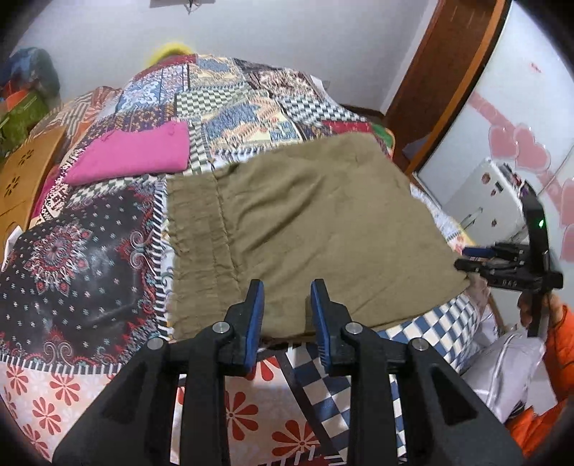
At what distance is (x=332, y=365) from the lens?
66 millimetres

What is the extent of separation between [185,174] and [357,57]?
2.008 metres

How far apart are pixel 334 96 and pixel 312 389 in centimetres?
221.8

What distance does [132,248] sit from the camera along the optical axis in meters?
0.200

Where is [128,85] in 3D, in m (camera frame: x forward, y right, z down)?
(0.459, -0.523, -0.479)

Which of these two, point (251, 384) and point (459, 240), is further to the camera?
point (459, 240)

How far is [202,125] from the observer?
420mm

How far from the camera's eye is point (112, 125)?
0.362 meters

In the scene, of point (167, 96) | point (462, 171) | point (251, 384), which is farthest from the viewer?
point (462, 171)

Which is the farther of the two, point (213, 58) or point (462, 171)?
point (462, 171)

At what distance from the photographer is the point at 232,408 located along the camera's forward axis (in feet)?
0.361

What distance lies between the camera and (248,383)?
0.121 m

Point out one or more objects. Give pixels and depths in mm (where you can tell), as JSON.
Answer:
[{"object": "orange sleeve", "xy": [560, 341]}, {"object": "patchwork quilt", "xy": [90, 251]}, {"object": "folded pink garment", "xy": [136, 154], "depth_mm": 293}, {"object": "wooden board", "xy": [25, 172]}]

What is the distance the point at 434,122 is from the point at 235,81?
1.885 meters

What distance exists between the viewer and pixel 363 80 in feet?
5.560

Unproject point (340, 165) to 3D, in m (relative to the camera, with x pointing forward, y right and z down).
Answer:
(0.313, 0.079, -0.097)

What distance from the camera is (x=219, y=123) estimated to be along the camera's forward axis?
374 mm

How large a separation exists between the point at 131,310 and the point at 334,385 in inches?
7.77
